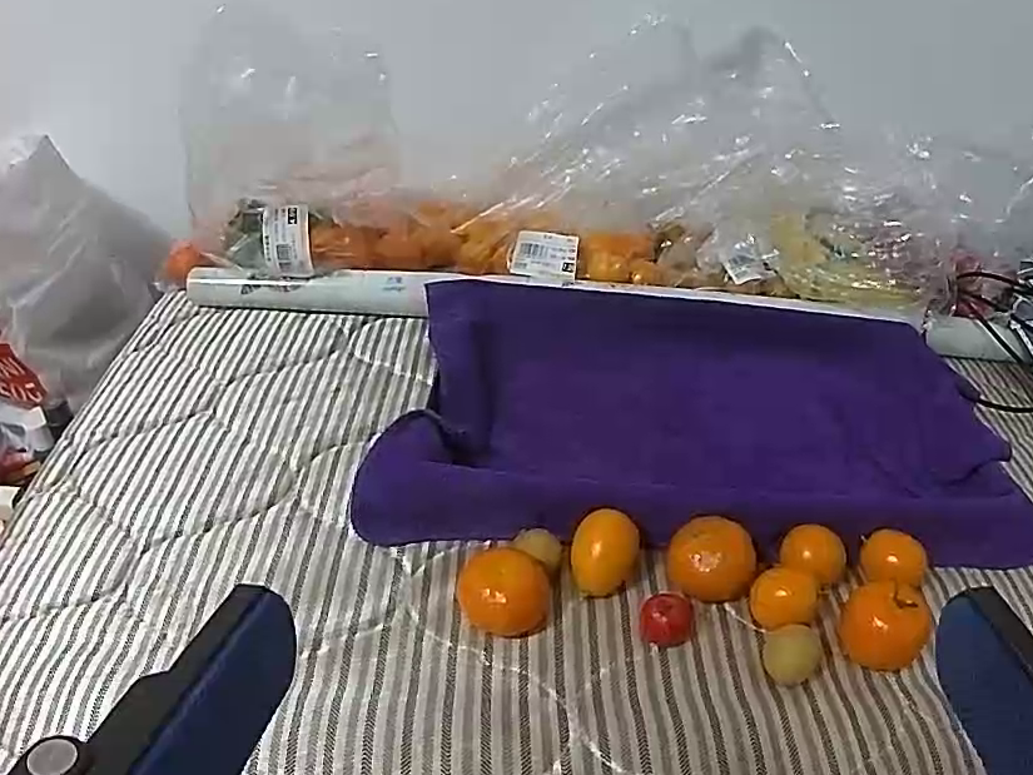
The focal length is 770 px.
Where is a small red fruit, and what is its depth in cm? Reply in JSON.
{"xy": [669, 612], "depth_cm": 33.4}
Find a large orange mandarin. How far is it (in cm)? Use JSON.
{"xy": [710, 556], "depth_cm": 35.4}
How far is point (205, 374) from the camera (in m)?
0.478
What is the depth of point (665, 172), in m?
0.626
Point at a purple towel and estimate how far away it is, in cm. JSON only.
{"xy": [571, 403], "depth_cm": 48.5}
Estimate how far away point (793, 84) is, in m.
0.636
